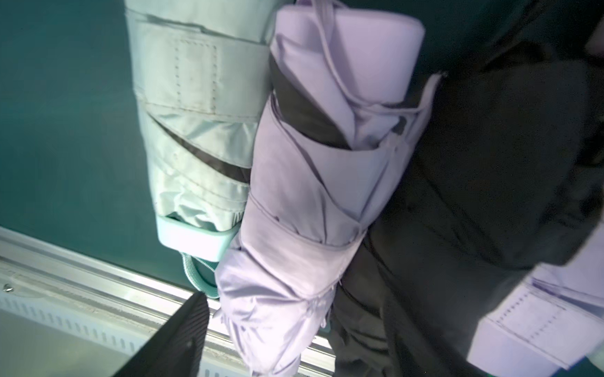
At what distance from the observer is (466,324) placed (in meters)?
0.104

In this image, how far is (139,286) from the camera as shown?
21.0 centimetres

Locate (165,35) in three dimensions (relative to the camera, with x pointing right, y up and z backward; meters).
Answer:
(-0.050, 0.053, -0.081)

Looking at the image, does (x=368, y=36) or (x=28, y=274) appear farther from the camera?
(x=28, y=274)

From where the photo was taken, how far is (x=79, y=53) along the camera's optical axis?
12.9cm

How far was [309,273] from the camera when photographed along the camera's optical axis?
3.85 inches

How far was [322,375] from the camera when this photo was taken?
0.225 meters

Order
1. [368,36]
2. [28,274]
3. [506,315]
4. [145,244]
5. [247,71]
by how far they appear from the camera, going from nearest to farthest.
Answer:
[368,36]
[247,71]
[506,315]
[145,244]
[28,274]

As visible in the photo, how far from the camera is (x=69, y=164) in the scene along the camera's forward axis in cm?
16.4

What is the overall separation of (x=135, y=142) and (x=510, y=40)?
0.689ft

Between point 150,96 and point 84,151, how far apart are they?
0.115 meters

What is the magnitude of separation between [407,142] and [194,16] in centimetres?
8.7

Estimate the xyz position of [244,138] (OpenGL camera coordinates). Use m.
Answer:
(-0.026, 0.021, -0.101)

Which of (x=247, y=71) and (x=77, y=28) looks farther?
(x=77, y=28)

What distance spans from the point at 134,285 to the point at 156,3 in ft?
0.724

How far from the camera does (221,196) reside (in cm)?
11.1

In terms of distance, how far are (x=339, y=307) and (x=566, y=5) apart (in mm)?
158

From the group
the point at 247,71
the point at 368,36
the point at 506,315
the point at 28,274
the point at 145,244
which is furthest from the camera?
the point at 28,274

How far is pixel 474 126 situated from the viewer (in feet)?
0.290

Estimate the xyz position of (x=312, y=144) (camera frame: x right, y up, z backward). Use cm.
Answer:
(0.3, 1.4, -7.7)

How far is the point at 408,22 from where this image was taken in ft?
0.210

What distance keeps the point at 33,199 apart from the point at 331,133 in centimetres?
26.0
